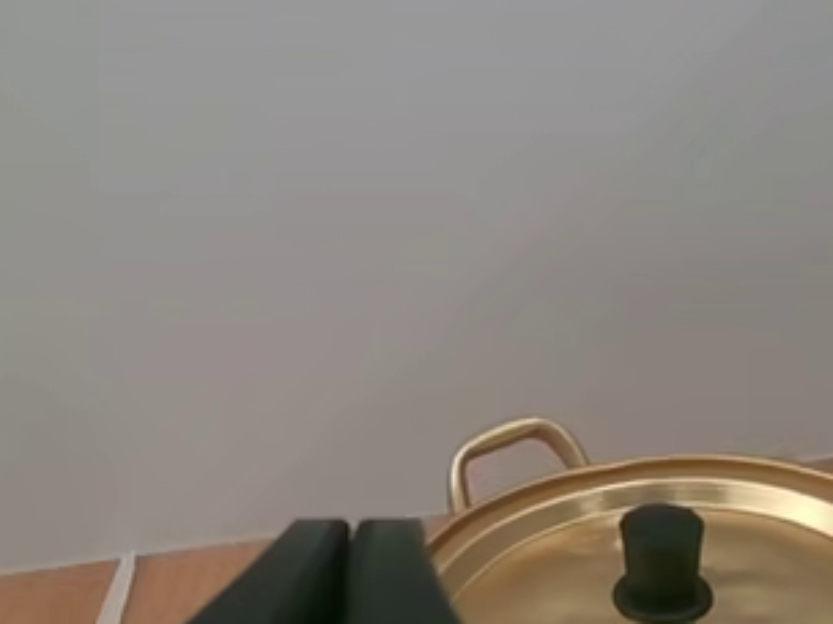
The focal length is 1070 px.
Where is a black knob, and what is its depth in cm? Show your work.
Location: (659, 589)
Edge pixels: (663, 504), (663, 622)
Span in pixels = 622 − 504 = 118 px
True span ≈ 3.1 cm
Distance = focal length × true span / span in pixels = 1070 × 3.1 / 118 = 28.1 cm
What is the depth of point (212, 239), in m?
0.455
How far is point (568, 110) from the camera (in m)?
0.449
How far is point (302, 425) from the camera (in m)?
0.488
